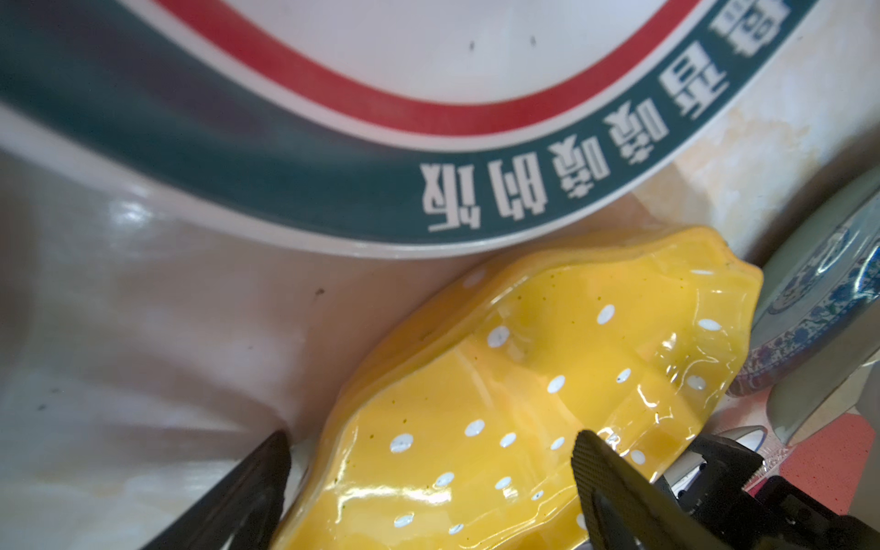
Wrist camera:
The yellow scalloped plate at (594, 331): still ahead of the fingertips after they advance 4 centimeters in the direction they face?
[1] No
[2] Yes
1
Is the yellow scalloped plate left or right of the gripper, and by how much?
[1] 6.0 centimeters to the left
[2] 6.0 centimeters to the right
2
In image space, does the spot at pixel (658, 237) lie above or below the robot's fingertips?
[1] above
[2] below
1
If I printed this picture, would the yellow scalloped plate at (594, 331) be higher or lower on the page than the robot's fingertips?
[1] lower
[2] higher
2
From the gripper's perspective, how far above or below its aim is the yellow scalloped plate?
1.8 centimeters up
